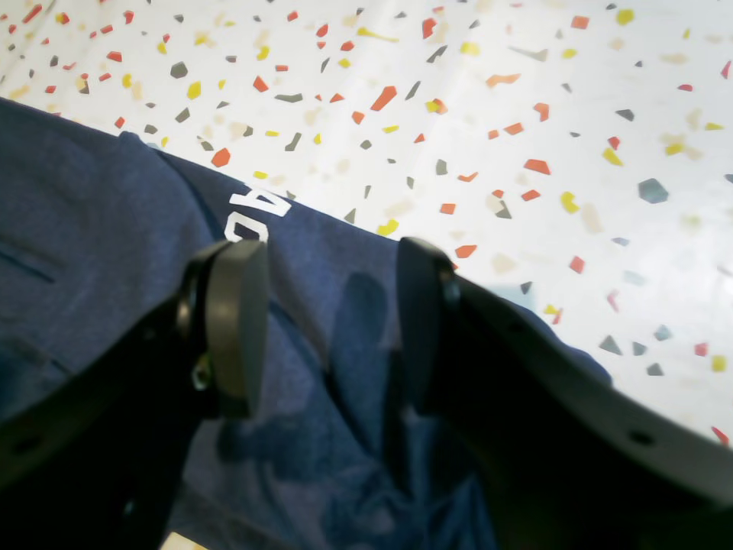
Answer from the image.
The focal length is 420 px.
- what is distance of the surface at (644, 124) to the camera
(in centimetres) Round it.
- about 26 centimetres
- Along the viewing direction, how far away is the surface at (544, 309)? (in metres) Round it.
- about 0.24 metres
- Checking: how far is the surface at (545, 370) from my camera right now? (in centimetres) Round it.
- about 7 centimetres
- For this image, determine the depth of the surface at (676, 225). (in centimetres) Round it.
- about 24 centimetres
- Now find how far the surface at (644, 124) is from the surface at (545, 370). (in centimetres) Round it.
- about 25 centimetres
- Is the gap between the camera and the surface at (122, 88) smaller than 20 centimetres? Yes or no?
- no
